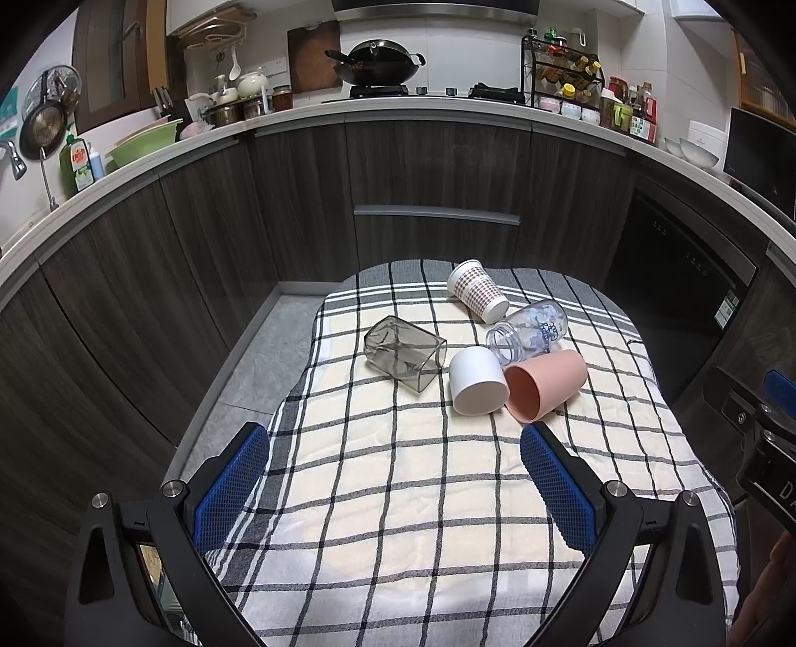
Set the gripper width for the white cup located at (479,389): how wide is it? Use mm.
62 millimeters
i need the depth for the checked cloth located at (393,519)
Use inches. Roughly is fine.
11 inches
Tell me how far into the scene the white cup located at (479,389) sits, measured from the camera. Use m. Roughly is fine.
0.33 meters
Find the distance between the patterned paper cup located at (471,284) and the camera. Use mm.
474 millimeters
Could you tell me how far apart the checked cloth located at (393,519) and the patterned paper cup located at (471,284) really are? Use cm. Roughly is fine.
36 centimeters
